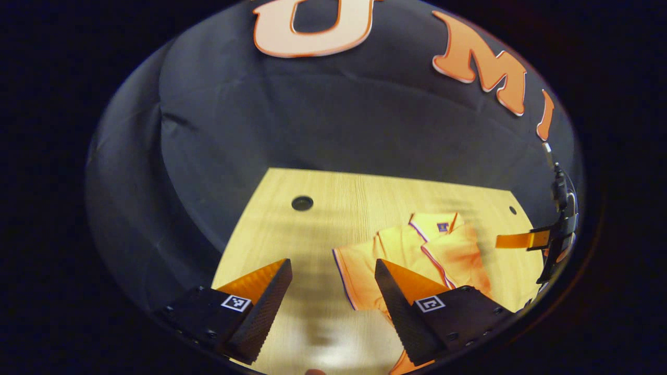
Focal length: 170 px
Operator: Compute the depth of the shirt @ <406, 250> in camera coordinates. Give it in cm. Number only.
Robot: 31
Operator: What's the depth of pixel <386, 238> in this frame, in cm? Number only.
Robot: 34
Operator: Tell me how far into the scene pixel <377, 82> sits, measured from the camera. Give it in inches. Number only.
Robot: 12
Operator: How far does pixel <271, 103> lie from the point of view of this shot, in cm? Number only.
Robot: 38
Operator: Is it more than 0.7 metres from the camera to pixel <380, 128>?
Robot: No
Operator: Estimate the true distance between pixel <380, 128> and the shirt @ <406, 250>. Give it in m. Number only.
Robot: 0.34
